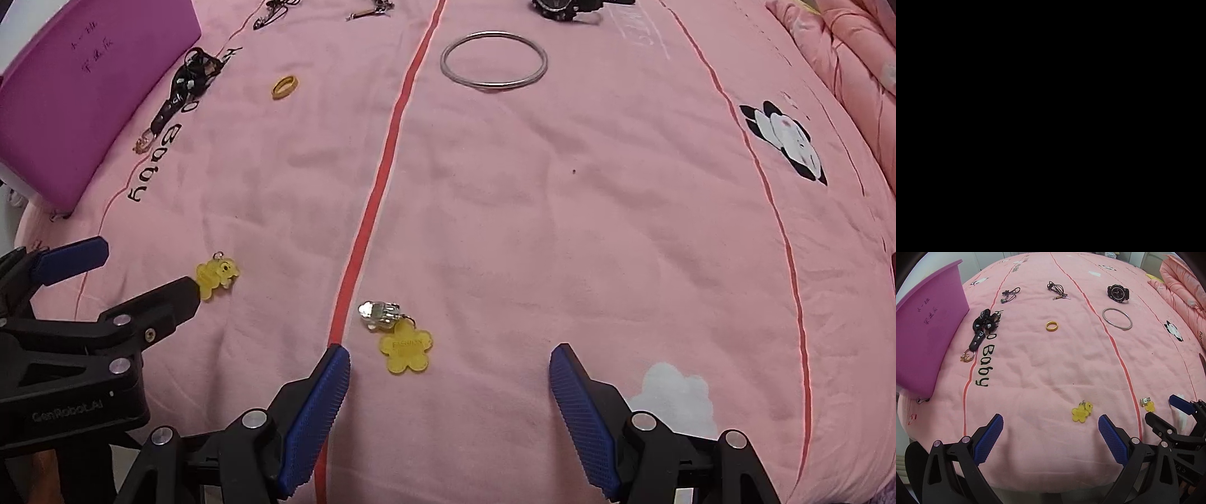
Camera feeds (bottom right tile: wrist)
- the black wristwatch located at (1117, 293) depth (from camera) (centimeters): 22
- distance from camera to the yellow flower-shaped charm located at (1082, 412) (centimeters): 14
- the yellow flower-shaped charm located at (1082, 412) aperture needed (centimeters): 2
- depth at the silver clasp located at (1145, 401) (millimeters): 134
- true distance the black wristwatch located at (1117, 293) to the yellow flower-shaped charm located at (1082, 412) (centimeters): 33
